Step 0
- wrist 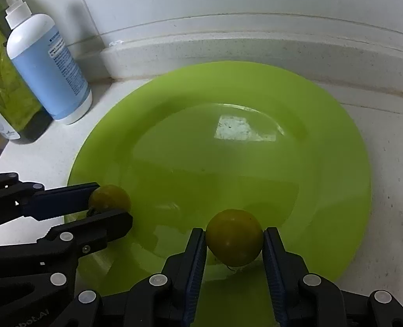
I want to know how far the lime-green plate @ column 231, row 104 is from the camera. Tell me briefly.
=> 19.8 cm from the camera.
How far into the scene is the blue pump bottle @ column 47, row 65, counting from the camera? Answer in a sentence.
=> The depth is 19.2 cm.
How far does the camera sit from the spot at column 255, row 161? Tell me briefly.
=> Close to 16.3 cm.
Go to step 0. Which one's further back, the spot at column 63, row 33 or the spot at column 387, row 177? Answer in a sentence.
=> The spot at column 63, row 33 sits farther back.
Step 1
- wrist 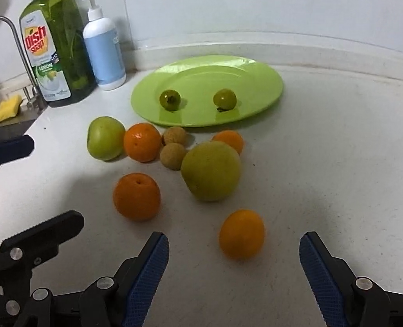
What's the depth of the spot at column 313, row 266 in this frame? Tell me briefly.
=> Roughly 9.0 cm from the viewpoint.
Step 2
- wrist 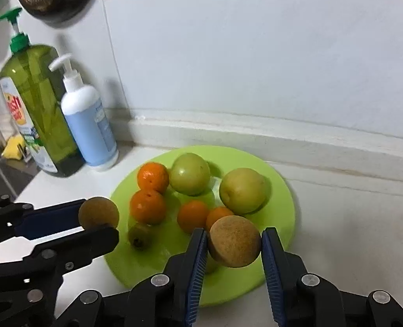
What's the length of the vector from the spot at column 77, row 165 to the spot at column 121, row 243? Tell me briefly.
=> Looks like 20.2 cm.
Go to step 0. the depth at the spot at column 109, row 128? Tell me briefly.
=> Roughly 20.3 cm.
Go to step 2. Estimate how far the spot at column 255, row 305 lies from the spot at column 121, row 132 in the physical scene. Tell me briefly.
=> Around 34.2 cm, point to point.
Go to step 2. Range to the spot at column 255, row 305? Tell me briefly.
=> Estimated at 18.8 cm.
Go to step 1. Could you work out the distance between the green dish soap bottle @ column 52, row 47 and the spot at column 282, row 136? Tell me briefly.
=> About 39.3 cm, straight-line.
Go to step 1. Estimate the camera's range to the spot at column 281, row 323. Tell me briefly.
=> Close to 13.0 cm.
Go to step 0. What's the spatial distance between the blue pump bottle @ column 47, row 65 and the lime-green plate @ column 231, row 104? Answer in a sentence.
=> They're about 18.9 cm apart.
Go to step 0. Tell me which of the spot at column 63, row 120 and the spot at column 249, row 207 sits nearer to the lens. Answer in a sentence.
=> The closer one is the spot at column 249, row 207.
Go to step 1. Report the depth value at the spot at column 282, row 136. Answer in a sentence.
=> That's 26.5 cm.
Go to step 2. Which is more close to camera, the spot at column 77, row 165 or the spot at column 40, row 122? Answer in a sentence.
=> It looks like the spot at column 40, row 122 is nearer.
